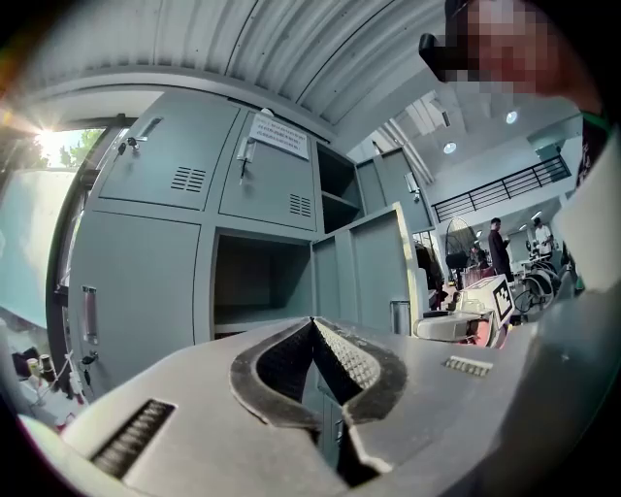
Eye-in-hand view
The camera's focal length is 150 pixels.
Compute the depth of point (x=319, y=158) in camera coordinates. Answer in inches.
24.6 inches
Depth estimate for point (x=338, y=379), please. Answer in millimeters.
70 millimeters
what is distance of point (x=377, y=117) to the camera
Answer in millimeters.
1043 millimeters
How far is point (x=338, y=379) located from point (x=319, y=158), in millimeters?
746 millimeters
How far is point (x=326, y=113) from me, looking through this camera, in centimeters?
124.0 centimeters
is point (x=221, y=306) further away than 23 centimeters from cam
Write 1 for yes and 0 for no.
1
